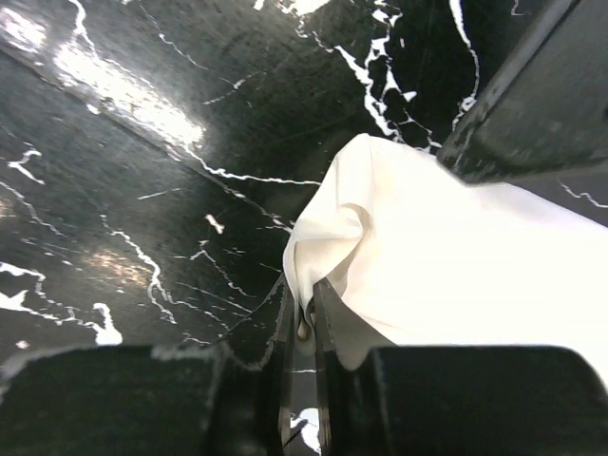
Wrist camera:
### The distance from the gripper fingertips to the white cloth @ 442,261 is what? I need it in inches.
About 2.4 in

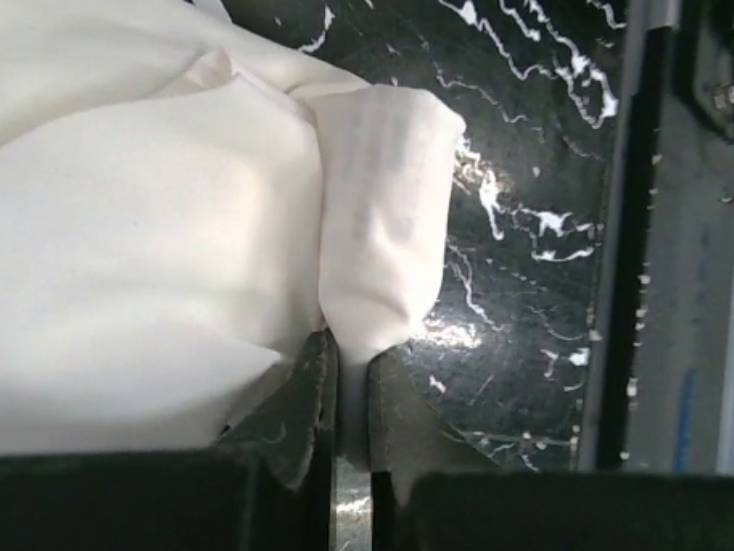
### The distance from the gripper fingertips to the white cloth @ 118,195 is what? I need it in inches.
About 2.7 in

